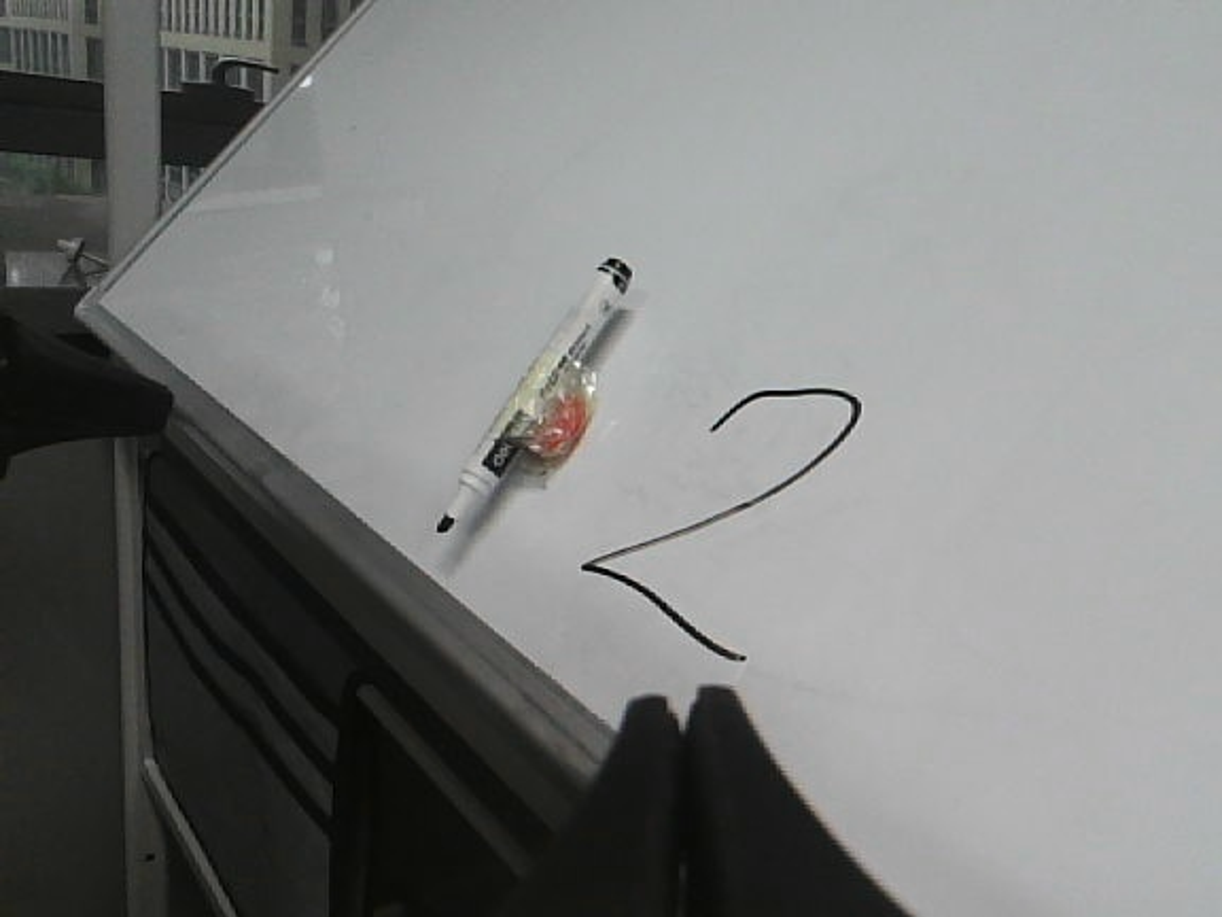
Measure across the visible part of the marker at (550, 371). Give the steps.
Physical size ≈ 13.5 cm
Endpoints: (442, 532), (622, 264)
Size in the image = √((622 - 442)² + (532 - 264)²) = 323 px
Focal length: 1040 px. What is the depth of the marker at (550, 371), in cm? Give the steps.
Depth = focal length · physical size / size in the image = 1040 · 13.5 / 323 = 43.5 cm
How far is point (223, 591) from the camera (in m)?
0.686
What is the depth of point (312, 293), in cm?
62.4
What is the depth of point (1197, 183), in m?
0.350
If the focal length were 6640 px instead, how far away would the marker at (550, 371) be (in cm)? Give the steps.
Depth = focal length · physical size / size in the image = 6640 · 13.5 / 323 = 277.5 cm
